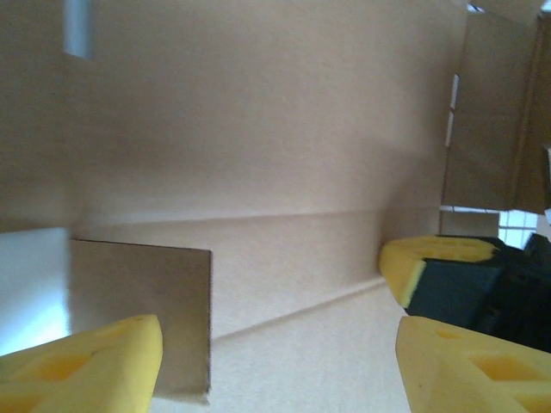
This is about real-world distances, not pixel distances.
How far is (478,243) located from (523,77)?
0.162 meters

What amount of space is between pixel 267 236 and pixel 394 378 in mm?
187

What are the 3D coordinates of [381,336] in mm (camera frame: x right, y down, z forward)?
(78, 92, 243)

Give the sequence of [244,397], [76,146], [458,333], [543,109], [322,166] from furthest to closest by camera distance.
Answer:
[543,109] → [322,166] → [244,397] → [76,146] → [458,333]

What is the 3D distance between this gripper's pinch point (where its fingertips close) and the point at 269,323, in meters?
0.076

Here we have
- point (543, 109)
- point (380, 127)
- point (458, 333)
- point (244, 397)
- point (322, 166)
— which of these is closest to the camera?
point (458, 333)

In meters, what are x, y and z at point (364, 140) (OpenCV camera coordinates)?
(0.055, -0.041, 0.206)

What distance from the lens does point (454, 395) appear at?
67 millimetres

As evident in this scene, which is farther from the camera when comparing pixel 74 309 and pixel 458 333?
pixel 74 309

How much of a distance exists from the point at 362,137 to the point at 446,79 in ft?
0.427

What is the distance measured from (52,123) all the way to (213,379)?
0.379ft

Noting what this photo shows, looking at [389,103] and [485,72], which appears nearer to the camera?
[389,103]

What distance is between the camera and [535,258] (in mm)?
185

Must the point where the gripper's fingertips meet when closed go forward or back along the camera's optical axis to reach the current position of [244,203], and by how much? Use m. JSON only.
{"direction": "forward", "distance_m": 0.055}

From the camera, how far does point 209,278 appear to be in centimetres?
9.1

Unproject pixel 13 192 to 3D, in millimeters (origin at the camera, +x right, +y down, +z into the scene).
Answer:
(-72, -4, 94)

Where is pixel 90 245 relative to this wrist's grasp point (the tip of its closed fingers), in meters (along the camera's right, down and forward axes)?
(-0.056, -0.023, 0.007)

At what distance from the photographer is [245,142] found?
146mm

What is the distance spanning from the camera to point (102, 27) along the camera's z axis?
4.12 inches

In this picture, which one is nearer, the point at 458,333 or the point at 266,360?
the point at 458,333

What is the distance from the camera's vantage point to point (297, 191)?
0.171 metres

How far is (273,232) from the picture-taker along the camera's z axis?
6.38 inches

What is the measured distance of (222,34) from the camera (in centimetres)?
13.4

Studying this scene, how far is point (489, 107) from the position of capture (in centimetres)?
28.2

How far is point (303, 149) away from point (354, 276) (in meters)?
0.090

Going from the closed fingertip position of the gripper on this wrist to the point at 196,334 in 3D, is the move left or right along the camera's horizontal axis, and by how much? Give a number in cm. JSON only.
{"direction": "left", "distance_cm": 2.3}

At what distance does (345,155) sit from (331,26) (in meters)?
0.068
